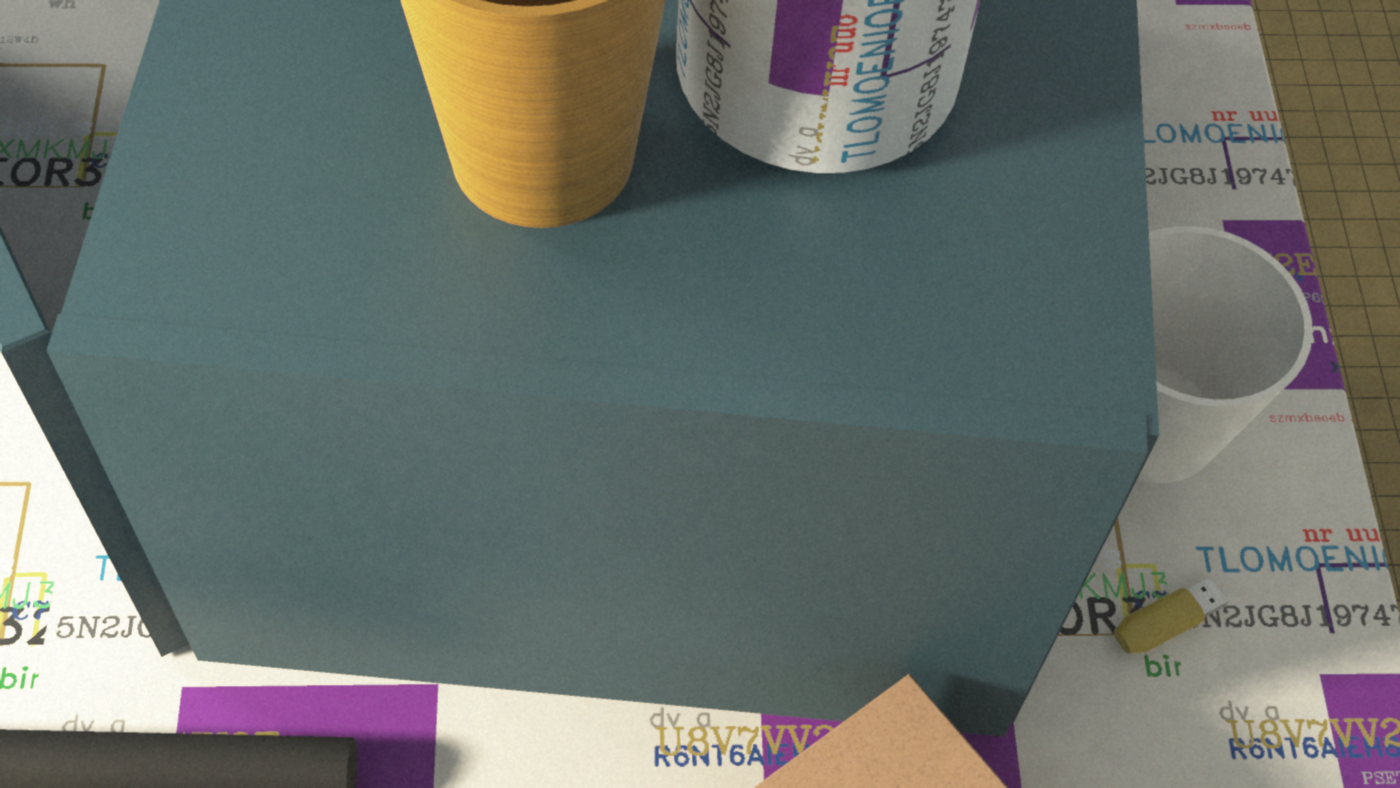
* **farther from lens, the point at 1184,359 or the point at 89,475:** point at 1184,359
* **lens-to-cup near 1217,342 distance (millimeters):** 740
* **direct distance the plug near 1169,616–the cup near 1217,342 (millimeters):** 115
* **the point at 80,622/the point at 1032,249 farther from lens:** point at 80,622
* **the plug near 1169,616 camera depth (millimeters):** 701
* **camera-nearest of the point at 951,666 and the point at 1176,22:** point at 951,666
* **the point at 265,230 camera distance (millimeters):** 527
